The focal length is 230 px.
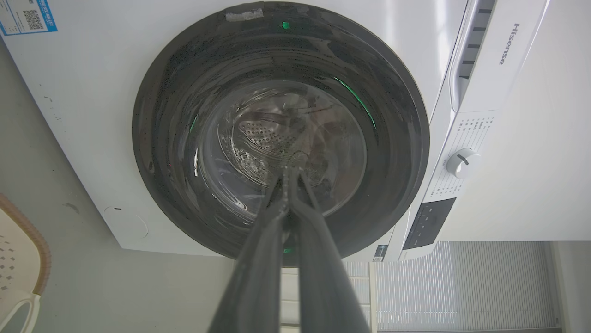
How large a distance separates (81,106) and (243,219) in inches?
14.56

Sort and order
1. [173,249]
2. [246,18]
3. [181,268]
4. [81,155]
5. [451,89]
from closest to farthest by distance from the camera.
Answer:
[246,18] → [451,89] → [81,155] → [173,249] → [181,268]

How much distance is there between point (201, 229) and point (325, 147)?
0.302 meters

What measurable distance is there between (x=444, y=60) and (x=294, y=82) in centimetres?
22.4

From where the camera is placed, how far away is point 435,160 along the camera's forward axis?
1.393ft

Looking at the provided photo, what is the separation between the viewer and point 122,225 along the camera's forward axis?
0.554 meters

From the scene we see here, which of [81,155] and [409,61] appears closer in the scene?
[409,61]

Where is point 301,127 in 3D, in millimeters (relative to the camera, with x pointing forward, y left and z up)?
(448, -13, 63)

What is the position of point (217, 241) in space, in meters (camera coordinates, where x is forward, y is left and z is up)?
(0.472, 0.161, -0.171)

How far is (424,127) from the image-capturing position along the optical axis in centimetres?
34.0

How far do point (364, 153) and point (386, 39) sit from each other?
0.588 ft

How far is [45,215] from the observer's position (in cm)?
43.4

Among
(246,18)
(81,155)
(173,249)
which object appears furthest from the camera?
(173,249)

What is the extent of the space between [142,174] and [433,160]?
53.7 centimetres

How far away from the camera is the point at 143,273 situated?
71.2 cm

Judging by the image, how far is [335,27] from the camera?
0.936 ft

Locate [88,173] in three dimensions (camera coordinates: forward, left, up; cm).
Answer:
(48.1, 45.0, -3.0)

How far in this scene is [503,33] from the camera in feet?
1.025

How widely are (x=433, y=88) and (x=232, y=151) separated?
38.2cm

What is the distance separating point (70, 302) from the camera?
0.474 meters

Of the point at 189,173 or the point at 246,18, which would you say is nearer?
the point at 246,18

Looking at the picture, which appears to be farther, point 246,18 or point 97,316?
point 97,316

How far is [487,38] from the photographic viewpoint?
315 millimetres
